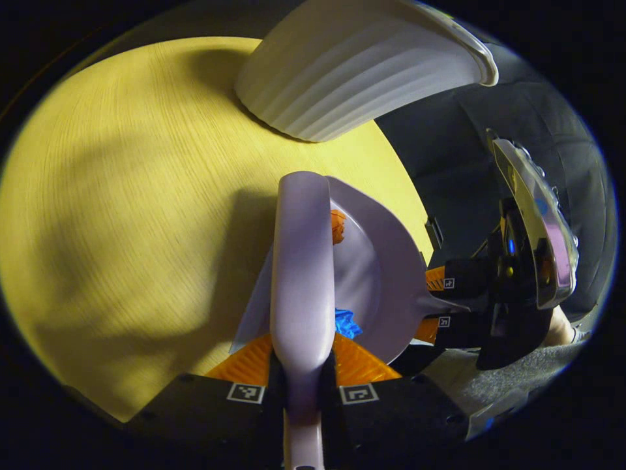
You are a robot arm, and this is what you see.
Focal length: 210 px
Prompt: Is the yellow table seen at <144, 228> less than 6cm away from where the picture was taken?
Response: No

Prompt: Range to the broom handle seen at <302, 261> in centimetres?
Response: 11.9cm

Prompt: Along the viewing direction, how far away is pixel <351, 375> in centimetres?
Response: 8.2cm

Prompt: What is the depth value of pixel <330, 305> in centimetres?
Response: 11.1cm

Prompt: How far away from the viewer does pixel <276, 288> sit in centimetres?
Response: 11.3cm

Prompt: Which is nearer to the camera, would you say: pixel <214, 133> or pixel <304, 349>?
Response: Pixel <304, 349>

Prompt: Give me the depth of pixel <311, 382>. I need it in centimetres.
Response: 9.0cm

